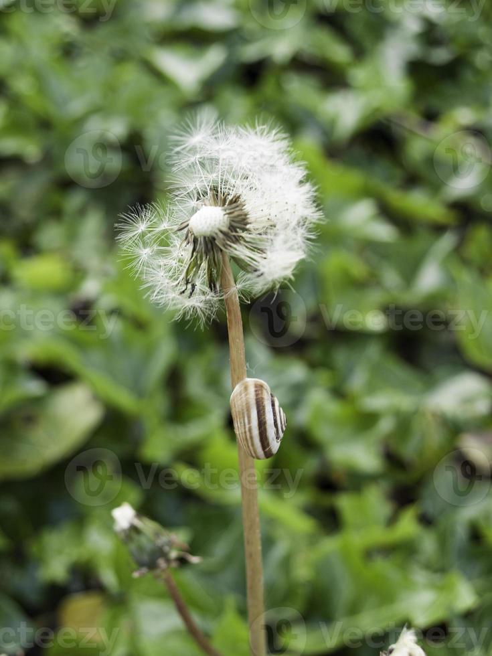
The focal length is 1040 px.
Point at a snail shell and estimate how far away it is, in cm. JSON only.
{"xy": [257, 418], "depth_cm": 18.3}
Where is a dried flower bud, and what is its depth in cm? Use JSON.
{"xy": [149, 541], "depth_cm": 22.4}
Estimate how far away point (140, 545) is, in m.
0.224
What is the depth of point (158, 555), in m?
0.225
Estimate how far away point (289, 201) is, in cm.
21.0
